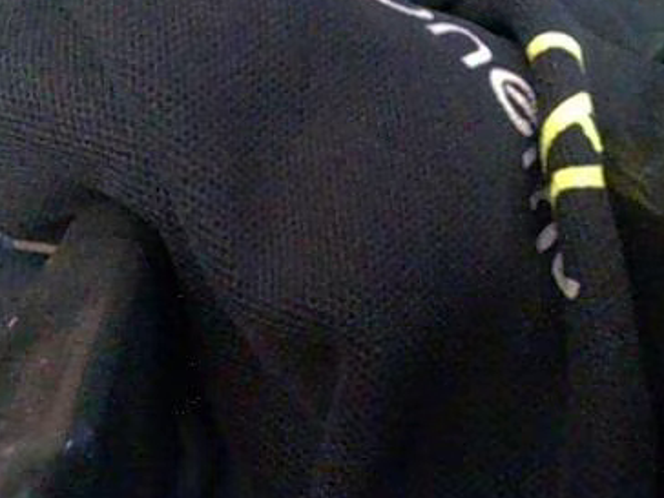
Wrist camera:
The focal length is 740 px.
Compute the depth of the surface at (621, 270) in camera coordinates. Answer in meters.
Approximately 0.082 meters.
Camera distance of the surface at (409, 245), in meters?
It's 0.074 meters away.
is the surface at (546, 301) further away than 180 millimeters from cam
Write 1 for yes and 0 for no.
0
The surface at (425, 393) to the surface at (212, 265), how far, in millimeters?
That's roughly 25 millimeters.
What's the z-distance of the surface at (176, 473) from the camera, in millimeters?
Roughly 82 millimeters.
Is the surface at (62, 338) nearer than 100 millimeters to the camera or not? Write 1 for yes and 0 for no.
1
